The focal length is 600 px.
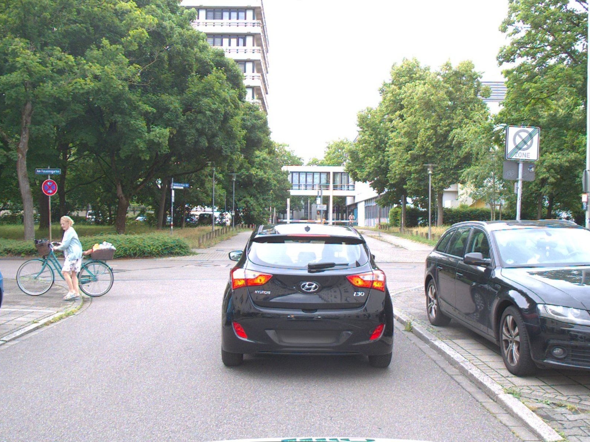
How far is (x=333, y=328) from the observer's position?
18.2ft

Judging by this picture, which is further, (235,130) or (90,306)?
(235,130)

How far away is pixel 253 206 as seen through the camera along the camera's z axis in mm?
56019

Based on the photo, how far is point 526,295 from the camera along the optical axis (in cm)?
552

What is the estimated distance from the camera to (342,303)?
5650mm

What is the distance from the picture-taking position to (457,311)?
7569 mm

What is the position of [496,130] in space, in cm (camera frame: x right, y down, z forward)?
(1121, -480, 3300)

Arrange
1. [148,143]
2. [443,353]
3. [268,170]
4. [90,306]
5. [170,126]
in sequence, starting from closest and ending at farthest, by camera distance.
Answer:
[443,353]
[90,306]
[148,143]
[170,126]
[268,170]

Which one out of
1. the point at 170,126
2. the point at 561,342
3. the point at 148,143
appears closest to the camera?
the point at 561,342

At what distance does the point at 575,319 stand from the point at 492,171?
95.7ft

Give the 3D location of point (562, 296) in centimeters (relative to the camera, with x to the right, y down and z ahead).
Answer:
(239, 64, 532)

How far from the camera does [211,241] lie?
31.9 meters

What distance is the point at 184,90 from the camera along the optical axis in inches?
1178

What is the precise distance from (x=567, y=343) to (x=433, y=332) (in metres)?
2.83

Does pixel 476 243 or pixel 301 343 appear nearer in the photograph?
pixel 301 343

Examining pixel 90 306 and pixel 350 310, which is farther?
pixel 90 306

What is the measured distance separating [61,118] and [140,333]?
19321 mm

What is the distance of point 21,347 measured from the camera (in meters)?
7.48

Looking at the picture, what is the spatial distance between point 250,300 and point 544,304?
8.75 feet

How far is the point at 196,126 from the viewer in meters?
28.2

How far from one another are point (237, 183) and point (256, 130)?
22.0 m

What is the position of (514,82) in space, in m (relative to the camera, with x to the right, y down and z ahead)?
(9.45, -5.69, 25.58)

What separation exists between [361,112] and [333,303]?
1920 inches
